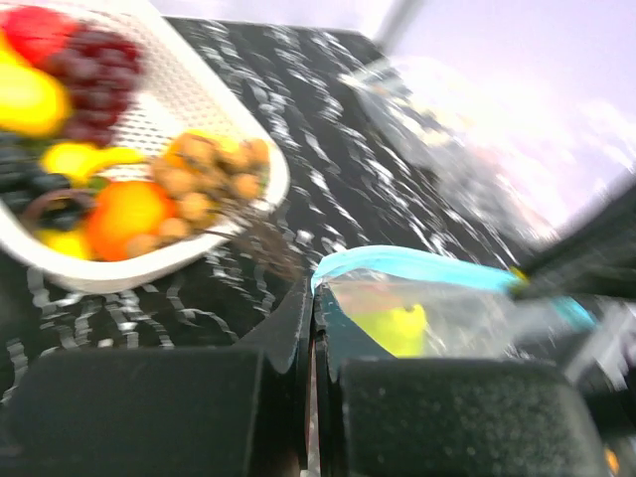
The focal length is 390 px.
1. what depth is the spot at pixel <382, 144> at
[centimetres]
64.4 centimetres
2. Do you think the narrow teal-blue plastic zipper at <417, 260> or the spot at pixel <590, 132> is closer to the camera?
the narrow teal-blue plastic zipper at <417, 260>
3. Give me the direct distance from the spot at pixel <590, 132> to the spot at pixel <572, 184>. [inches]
3.6 inches
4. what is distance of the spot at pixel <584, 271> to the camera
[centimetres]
18.6 centimetres
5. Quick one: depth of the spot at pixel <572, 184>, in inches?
27.4 inches
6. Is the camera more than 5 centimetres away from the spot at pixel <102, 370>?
no
